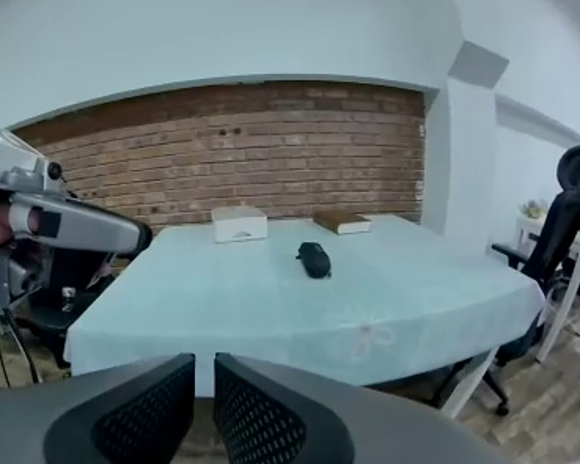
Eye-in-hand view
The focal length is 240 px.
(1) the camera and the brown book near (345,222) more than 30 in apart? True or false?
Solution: true
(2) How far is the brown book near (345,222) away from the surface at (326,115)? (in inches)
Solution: 22.4 in
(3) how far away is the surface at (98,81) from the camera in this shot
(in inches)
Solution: 29.5 in
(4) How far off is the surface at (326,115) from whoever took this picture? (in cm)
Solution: 116.7 cm
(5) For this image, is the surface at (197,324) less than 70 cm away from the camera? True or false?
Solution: true
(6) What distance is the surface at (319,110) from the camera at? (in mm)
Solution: 1154 mm
